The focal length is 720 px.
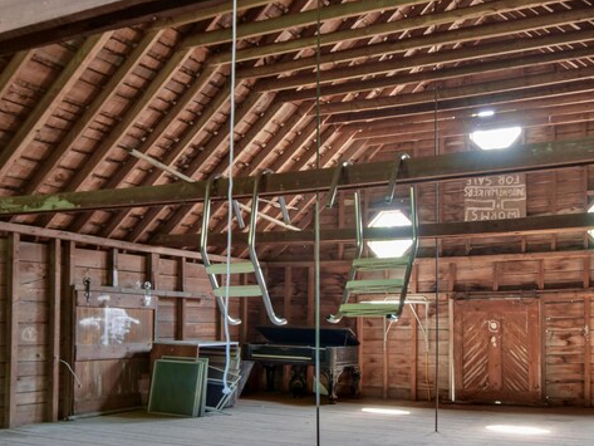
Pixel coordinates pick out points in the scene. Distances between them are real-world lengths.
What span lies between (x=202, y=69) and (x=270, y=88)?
0.97 m

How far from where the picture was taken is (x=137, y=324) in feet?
33.8

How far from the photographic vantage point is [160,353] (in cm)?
1016

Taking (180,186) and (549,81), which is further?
(549,81)

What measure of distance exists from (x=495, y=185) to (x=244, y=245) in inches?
168

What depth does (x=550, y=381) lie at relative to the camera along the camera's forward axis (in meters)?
10.8

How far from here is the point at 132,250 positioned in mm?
10438

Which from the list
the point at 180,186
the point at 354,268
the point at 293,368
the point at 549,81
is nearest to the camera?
the point at 354,268

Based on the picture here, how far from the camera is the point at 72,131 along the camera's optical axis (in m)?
7.76

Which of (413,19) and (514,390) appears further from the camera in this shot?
(514,390)

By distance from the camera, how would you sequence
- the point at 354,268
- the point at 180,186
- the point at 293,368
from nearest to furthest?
the point at 354,268 → the point at 180,186 → the point at 293,368

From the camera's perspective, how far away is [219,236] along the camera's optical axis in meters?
10.2

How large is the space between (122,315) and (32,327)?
1439mm

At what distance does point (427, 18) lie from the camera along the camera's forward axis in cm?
703

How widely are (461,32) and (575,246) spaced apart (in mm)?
4749

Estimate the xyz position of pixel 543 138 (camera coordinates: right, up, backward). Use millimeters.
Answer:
(3841, 1314, -11197)

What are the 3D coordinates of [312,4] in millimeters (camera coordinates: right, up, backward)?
(160, 2302, -7660)

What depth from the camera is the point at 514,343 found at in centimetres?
1108

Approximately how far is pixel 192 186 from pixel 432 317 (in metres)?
6.52

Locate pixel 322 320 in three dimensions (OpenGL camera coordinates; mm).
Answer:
(431, -1678, -12390)

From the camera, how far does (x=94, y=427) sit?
27.7 feet

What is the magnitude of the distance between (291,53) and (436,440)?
15.2ft
